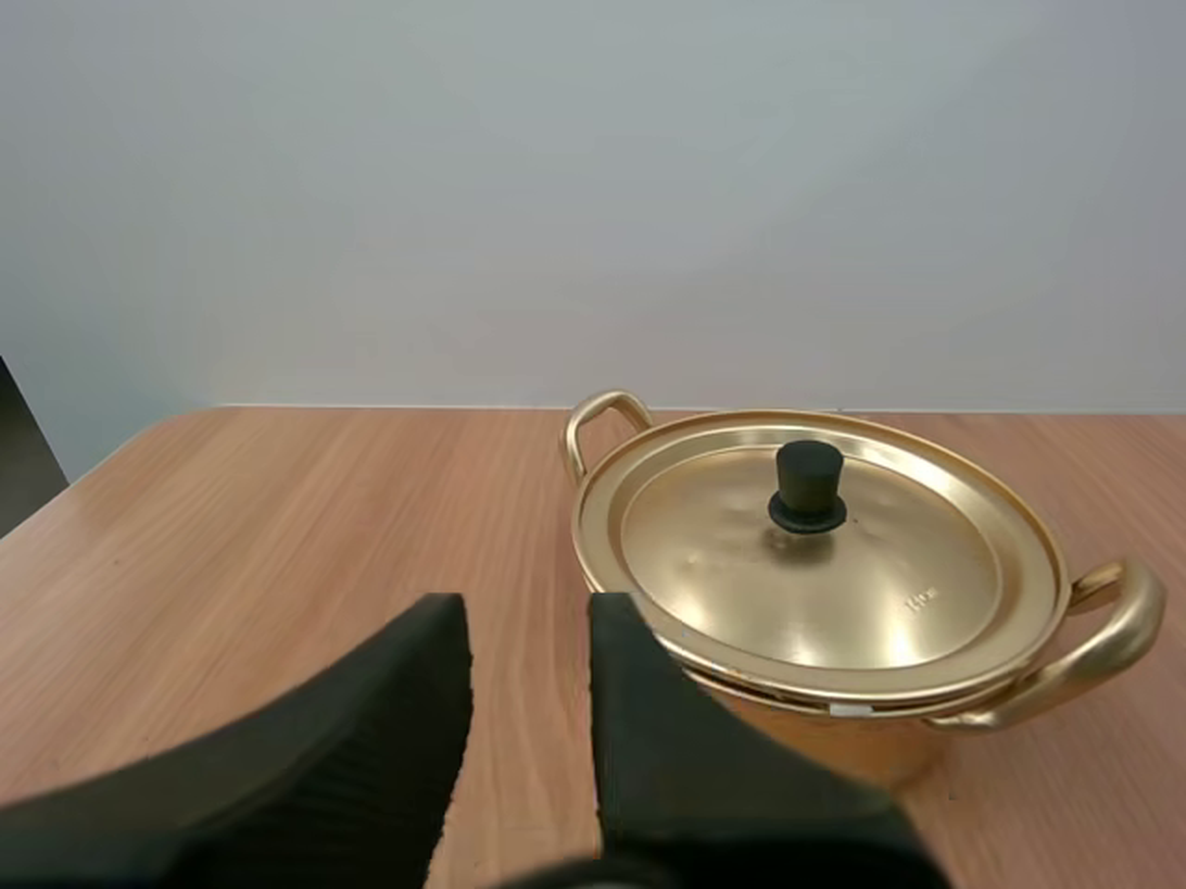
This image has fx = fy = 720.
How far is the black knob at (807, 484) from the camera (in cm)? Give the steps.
Actual span ≈ 3.3 cm
Edges: (807, 439), (807, 534)
Span in the image = 534 - 439 = 95 px
Distance = focal length * actual span / span in the image = 720 * 3.3 / 95 = 25.0 cm
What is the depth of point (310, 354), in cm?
50.0
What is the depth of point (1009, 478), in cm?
41.7
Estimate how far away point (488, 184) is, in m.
0.434
